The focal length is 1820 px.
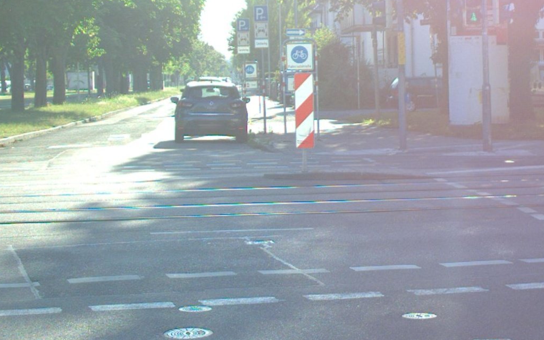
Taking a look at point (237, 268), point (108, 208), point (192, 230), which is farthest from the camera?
point (108, 208)

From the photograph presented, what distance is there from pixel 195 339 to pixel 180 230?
603cm

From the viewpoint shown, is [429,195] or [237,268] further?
[429,195]

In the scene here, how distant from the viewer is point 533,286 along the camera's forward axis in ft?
40.8

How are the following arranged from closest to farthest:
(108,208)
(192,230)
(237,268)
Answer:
(237,268)
(192,230)
(108,208)

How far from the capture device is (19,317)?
1156 cm

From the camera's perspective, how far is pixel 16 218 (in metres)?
18.3

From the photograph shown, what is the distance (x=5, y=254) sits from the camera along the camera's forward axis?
15118 millimetres

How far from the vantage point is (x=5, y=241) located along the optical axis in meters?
15.9

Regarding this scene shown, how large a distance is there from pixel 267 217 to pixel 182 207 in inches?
76.1

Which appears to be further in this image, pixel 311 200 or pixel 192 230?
pixel 311 200

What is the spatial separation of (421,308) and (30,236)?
5774 mm

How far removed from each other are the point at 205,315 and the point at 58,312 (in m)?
0.95

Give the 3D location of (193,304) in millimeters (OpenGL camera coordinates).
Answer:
(-511, -871, -11932)

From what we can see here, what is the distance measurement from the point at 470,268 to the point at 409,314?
2.41 meters

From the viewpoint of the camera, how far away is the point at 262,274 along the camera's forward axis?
528 inches

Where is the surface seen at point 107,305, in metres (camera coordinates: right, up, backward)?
(-1.08, -0.88, -12.00)

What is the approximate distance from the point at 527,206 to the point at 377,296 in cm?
661

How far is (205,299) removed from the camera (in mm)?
12229

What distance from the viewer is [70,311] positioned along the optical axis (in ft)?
38.4

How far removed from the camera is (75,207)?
19.7 m

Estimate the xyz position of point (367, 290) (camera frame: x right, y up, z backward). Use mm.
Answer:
(650, -818, -12499)
